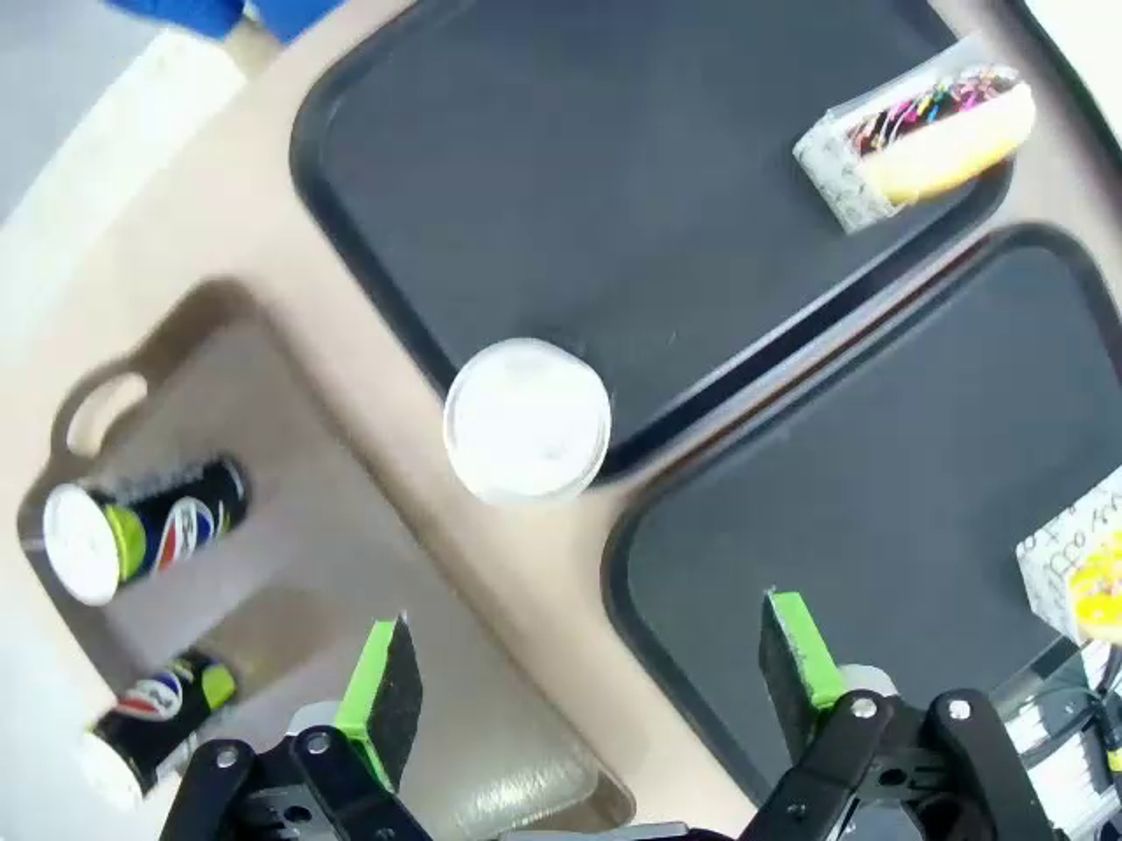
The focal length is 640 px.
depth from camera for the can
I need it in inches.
7.5
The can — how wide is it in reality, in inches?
2.0
